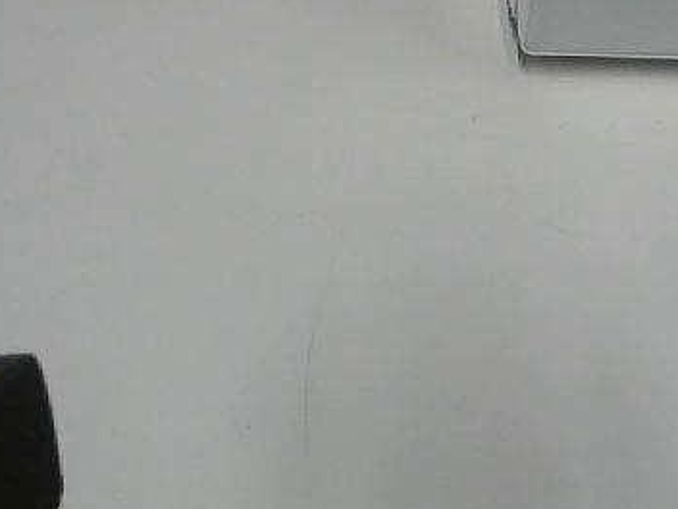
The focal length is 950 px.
From the camera, how far is the spot at pixel x=226, y=118? (Unit: mm) Answer in a sentence.
In this image, the depth of the spot at pixel x=226, y=118 is roughly 499 mm.
Depth ordering question: the spot at pixel x=301, y=10 in front of the spot at pixel x=220, y=211 relative to the camera? True or false?
false
is the spot at pixel x=584, y=14 closer than 800 mm to the camera
True or false?
true
what depth is the spot at pixel x=8, y=230 at
(Unit: mm) Answer in a sentence.
Relative to the camera, the spot at pixel x=8, y=230 sits at a depth of 455 mm.
Give me the range from the camera to the spot at pixel x=234, y=303. (Unit: mm) Answer in a sentence.
Seen from the camera, the spot at pixel x=234, y=303 lies at a depth of 428 mm.
Camera-to-spot at pixel x=397, y=26 range? (Unit: mm) Answer in a sentence.
By my estimate, the spot at pixel x=397, y=26 is 544 mm from the camera.
